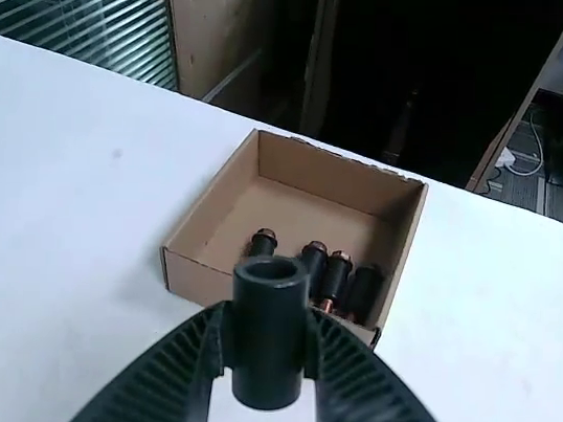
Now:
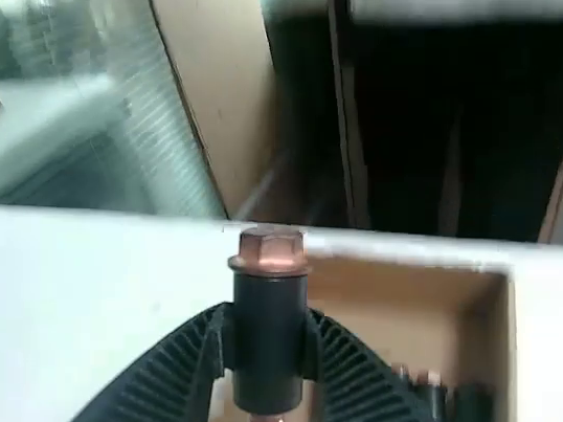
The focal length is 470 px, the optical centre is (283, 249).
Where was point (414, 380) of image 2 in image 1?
[330, 255]
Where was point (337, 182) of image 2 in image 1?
[292, 102]
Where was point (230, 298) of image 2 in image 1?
[186, 160]
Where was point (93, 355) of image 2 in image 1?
[47, 177]
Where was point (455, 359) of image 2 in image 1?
[366, 246]
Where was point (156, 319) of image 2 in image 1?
[113, 161]
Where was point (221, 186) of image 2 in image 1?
[179, 69]
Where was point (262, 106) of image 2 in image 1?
out of view
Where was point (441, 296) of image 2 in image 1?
[368, 196]
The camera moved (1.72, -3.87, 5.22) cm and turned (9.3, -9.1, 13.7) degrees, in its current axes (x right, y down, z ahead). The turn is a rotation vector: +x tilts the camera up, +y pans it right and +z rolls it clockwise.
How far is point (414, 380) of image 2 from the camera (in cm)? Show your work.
Same point in image 1: (330, 255)
Lens distortion: small
With the camera's turn undone = (330, 255) rotated by (-9.3, 9.1, -13.7) degrees = (417, 312)
Shift in y = 312 - 380 = -68 px
Pixels from centre = 312 - 249 = 63 px
Depth = (focal length · move down - pixels from centre · move ahead) / shift = (470 · (-3.87) - 63 · 5.22) / (-68) = (-1818.9 - 328.86) / (-68) = -2147.76 / (-68) = 31.6 cm
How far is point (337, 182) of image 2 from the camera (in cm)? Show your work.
Same point in image 1: (292, 102)
Lens distortion: small
With the camera's turn undone = (292, 102) rotated by (-9.3, 9.1, -13.7) degrees = (340, 174)
Shift in y = 174 - 182 = -8 px, too small to triangulate
Depth by eye ≈ 182.4 cm
